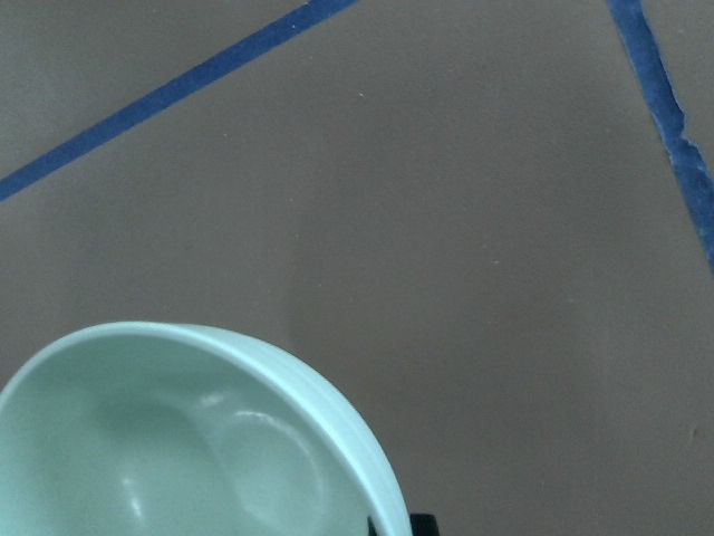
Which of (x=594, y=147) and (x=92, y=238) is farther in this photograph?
(x=92, y=238)

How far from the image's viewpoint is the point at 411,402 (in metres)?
0.215

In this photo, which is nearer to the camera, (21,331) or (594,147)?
(594,147)

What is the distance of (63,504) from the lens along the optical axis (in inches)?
7.10

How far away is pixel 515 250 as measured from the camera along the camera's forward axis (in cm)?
19.9

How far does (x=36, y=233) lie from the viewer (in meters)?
0.264

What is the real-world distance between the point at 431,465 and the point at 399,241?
3.70 inches

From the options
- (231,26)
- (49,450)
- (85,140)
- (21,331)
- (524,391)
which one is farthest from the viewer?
(21,331)

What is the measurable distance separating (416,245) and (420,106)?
5.5 cm

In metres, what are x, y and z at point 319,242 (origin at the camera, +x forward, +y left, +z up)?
(0.221, 0.017, 0.010)

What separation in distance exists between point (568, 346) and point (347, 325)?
8.8 cm

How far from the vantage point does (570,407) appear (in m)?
0.198

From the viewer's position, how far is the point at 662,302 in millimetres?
186

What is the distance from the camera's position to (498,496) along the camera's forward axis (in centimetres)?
20.9

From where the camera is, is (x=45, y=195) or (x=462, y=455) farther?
(x=45, y=195)

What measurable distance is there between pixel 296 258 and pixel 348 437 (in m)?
0.085

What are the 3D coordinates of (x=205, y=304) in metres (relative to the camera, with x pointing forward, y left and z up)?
(0.239, 0.071, -0.018)

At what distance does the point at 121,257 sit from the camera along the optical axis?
9.85 inches

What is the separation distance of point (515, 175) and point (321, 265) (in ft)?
0.284

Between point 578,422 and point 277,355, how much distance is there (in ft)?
0.387

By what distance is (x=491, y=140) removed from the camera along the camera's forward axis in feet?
0.649

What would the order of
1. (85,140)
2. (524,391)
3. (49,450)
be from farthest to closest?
(85,140), (524,391), (49,450)

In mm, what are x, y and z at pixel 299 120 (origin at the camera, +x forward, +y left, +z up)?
(219, 25, 62)
